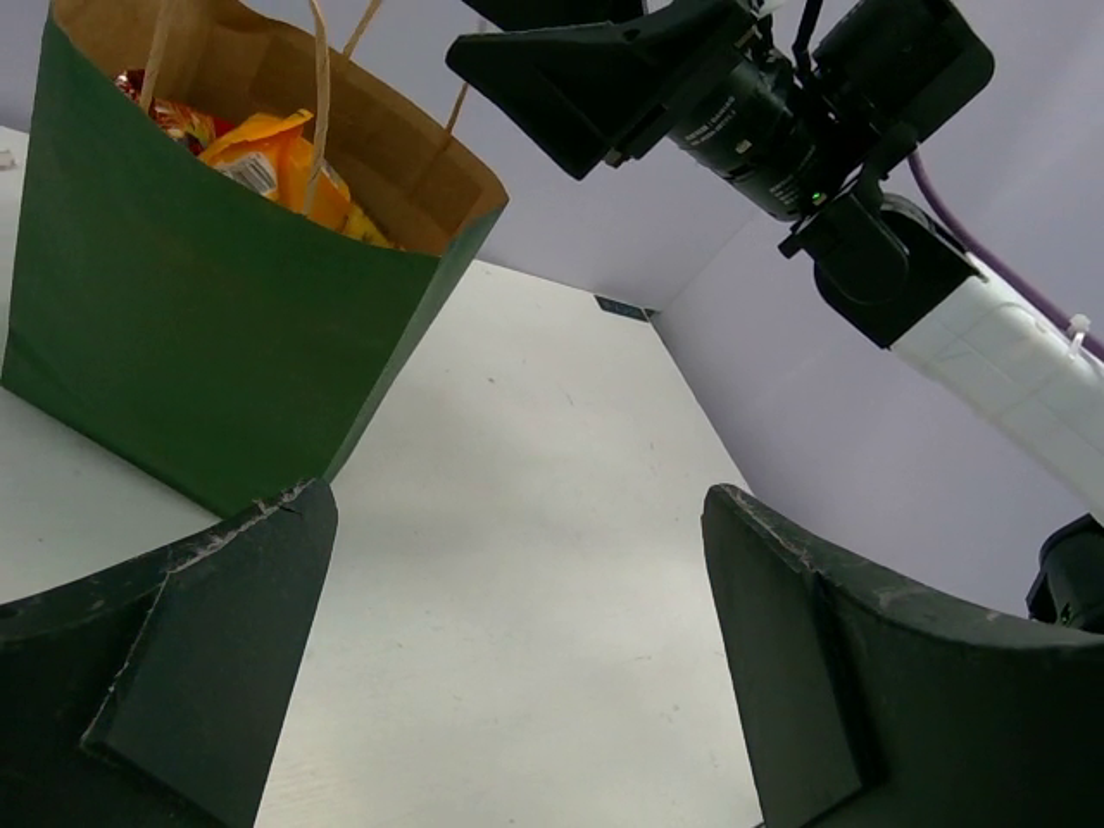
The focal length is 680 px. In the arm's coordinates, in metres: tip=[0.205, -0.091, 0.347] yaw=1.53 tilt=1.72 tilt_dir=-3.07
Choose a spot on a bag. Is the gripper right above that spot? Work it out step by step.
Bag: pixel (190, 328)
Spot straight below the gripper: below the image
Error right in the image: about -0.105 m
Error up in the image: about 0.205 m
Image right, in the arm's axes = (cos(yaw), sin(yaw)) = (cos(1.53), sin(1.53)) = (0.041, 0.999)
Image up, in the arm's axes = (-sin(yaw), cos(yaw)) = (-0.999, 0.041)
Move = error right * image right + error up * image up = -0.105 * (0.041, 0.999) + 0.205 * (-0.999, 0.041) = (-0.209, -0.096) m
Target = tip + move = (0.205, -0.091) + (-0.209, -0.096) = (-0.004, -0.187) m
Length of the move = sqrt((-0.209)^2 + (-0.096)^2) = 0.230 m
Lined up (within 0.02 m)? 0.230 >= 0.02, so no
